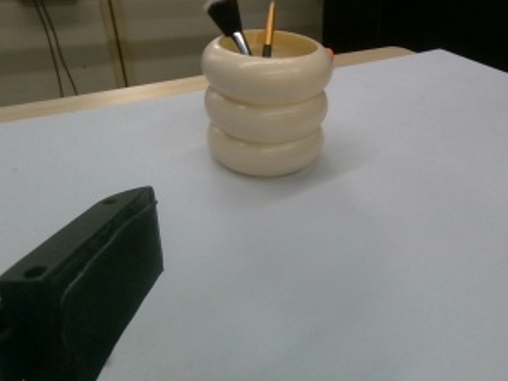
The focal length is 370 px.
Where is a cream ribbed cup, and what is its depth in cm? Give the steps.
Pixel: (266, 103)
Opposite edges: (206, 107), (326, 101)
Span in pixels = √((326 − 206)² + (107 − 101)²) = 120 px
Actual span ≈ 9.5 cm
Distance from the camera = focal length × actual span ÷ span in pixels = 370 × 9.5 ÷ 120 = 29.3 cm
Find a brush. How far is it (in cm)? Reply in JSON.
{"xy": [222, 6], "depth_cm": 28.4}
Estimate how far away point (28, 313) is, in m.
0.06
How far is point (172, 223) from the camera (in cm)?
25.8
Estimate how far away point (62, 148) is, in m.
0.33
